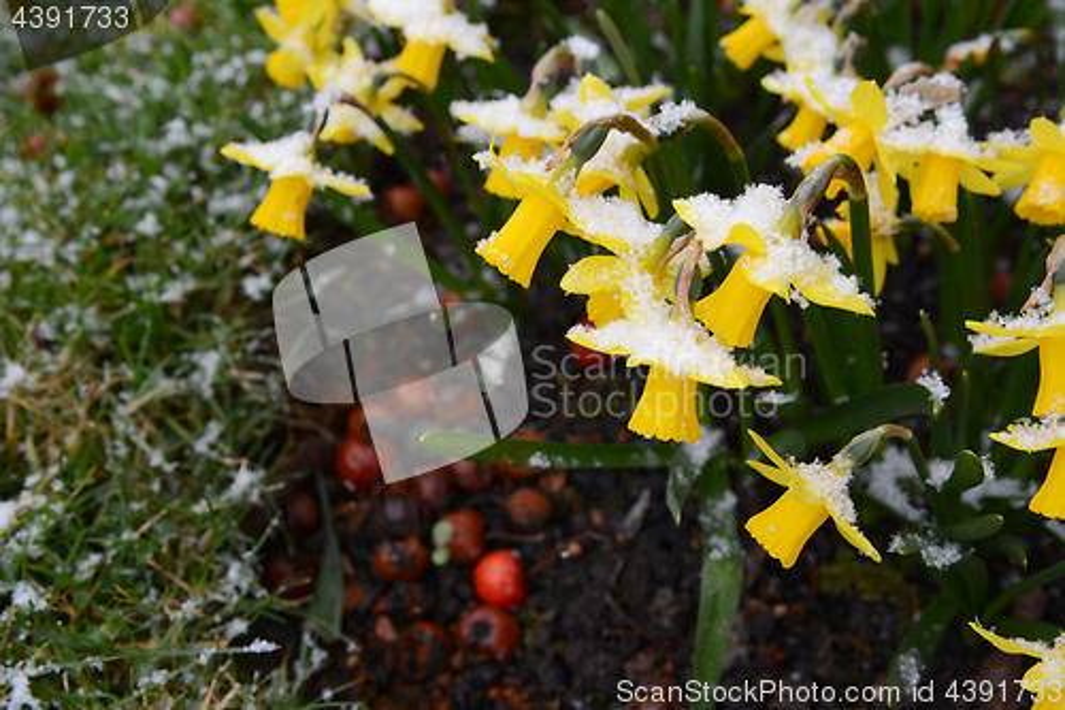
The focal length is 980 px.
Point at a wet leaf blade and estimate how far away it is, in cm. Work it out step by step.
Position in the image: (548, 453)
Edges: (422, 444), (669, 459)
Apparent size = √((669 - 422)² + (459 - 444)²) = 247 px
Physical size ≈ 7.8 cm
Depth = focal length · physical size / apparent size = 980 · 7.8 / 247 = 30.9 cm
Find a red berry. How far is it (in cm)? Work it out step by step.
Position in the image: (488, 634)
Edges: (459, 623), (518, 642)
Apparent size = √((518 - 459)² + (642 - 623)²) = 62 px
Physical size ≈ 2.2 cm
Depth = focal length · physical size / apparent size = 980 · 2.2 / 62 = 34.8 cm
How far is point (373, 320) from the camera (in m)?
0.420
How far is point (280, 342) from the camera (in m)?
0.411
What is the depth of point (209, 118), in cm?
45.8
